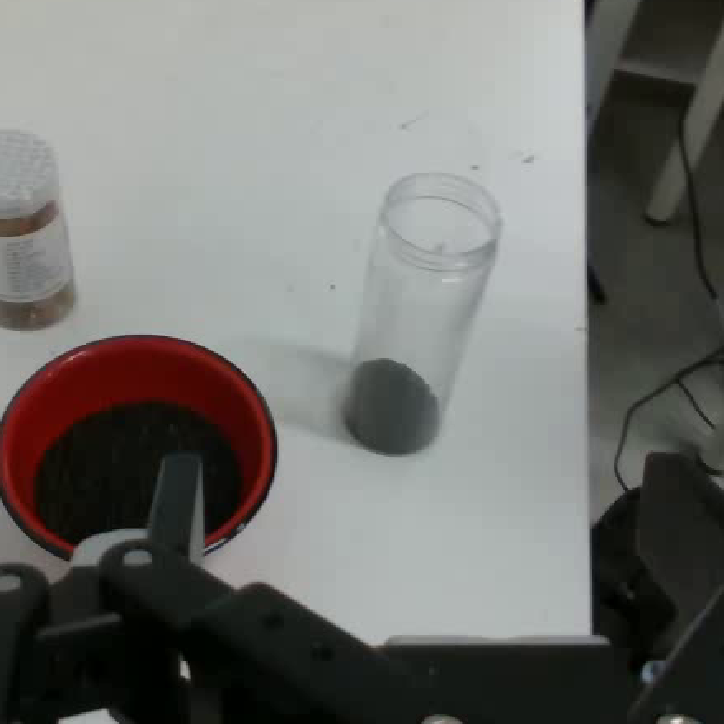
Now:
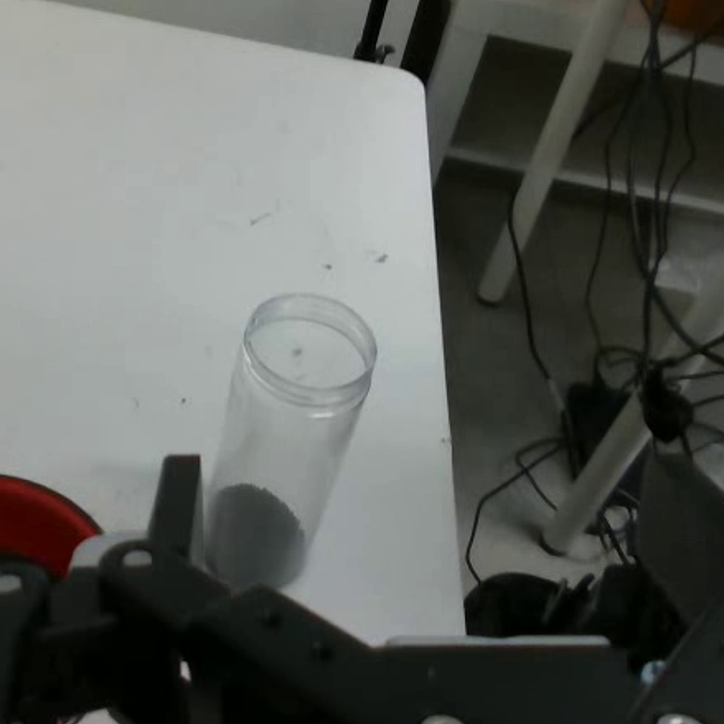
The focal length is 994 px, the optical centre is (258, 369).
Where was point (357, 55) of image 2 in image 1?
out of view
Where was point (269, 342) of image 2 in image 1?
[404, 216]
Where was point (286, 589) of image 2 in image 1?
[419, 452]
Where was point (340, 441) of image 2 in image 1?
[468, 307]
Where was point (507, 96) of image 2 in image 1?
[683, 6]
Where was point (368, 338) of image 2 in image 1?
[493, 212]
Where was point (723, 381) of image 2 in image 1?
out of view
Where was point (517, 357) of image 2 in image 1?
[682, 276]
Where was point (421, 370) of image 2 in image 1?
[561, 264]
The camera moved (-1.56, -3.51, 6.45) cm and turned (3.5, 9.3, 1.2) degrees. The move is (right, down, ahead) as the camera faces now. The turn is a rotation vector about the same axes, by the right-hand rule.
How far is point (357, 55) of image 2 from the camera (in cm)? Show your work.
In image 1: out of view, so can't triangulate
Depth by eye ≈ 110.8 cm
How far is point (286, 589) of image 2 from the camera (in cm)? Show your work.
In image 1: (419, 452)
Lens distortion: small
With the camera's turn undone = (419, 452) rotated by (-3.5, -9.3, -1.2) degrees = (259, 510)
Shift in y = 510 - 589 = -79 px
Pixels from centre = 510 - 369 = 141 px
Depth = (focal length × move down - pixels from centre × move ahead) / shift = (994 × (-3.51) - 141 × 6.45) / (-79) = (-3488.94 - 909.45) / (-79) = -4398.39 / (-79) = 55.7 cm
